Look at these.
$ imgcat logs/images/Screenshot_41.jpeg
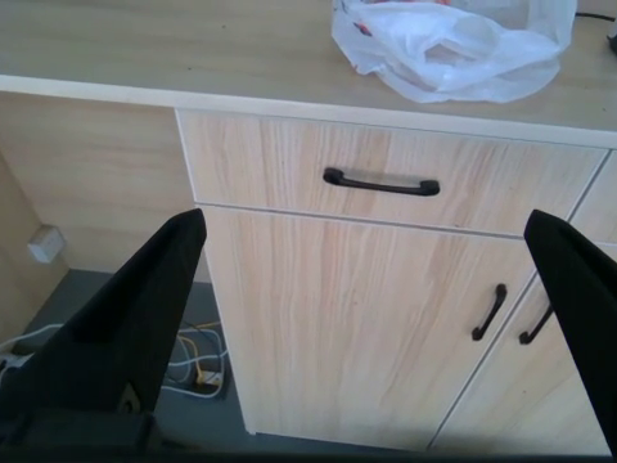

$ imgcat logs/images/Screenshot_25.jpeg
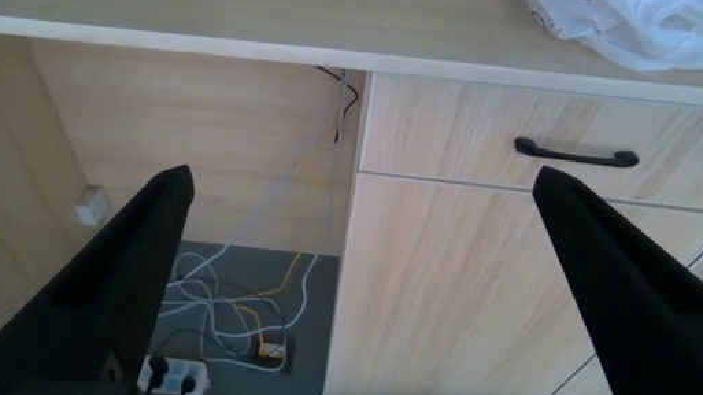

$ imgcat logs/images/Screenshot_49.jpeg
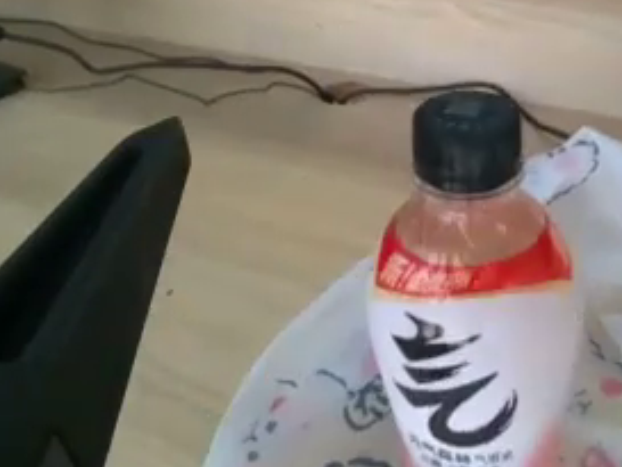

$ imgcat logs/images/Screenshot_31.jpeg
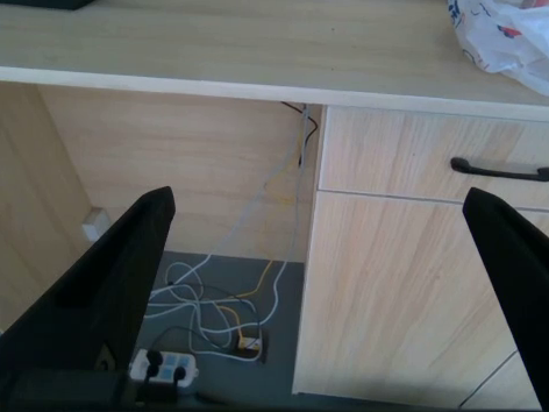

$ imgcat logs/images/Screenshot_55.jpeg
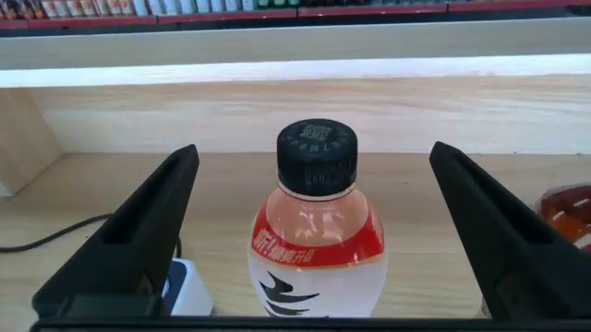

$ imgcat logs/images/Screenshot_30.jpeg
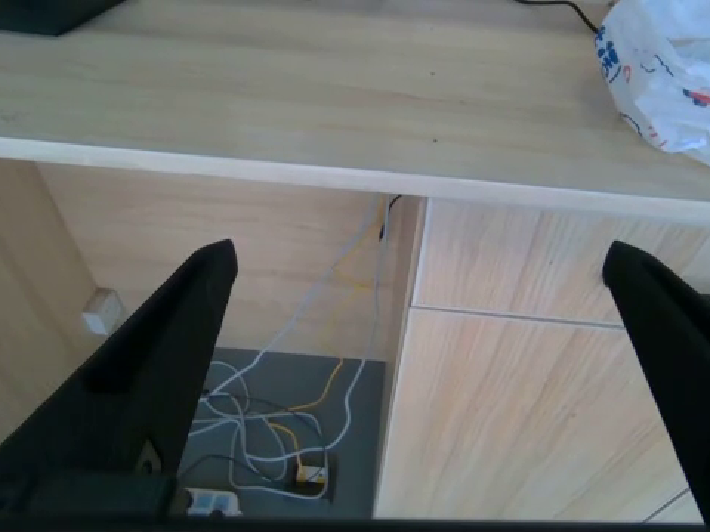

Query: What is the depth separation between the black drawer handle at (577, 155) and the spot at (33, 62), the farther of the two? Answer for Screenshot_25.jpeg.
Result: About 48.0cm
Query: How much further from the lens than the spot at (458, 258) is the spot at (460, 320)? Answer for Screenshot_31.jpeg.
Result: About 11.5cm
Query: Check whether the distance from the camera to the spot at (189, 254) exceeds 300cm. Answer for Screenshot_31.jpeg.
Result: No
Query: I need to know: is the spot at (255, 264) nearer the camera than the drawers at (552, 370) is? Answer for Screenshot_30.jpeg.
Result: No
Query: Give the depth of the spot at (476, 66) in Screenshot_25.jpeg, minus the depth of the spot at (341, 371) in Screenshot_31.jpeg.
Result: -47.9cm
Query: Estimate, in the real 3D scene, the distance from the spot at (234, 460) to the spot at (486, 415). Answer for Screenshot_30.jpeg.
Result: About 76.4cm
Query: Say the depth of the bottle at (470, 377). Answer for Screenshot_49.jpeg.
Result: About 17.5cm
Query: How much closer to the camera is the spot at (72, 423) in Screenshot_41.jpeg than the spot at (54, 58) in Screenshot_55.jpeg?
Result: 24.0cm
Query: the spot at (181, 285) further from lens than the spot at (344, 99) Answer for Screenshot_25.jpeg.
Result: Yes
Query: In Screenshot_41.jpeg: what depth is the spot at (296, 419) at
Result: About 94.1cm
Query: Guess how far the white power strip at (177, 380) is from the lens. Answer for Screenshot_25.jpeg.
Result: About 107.3cm
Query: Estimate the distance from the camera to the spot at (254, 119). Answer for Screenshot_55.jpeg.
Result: About 41.3cm
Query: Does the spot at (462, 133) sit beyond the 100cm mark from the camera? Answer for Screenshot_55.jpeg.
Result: No
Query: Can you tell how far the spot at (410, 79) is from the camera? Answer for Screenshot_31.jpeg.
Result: About 43.4cm
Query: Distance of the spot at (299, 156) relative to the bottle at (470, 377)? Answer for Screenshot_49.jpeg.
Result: About 39.9cm
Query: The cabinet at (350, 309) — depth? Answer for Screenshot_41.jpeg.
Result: About 62.9cm
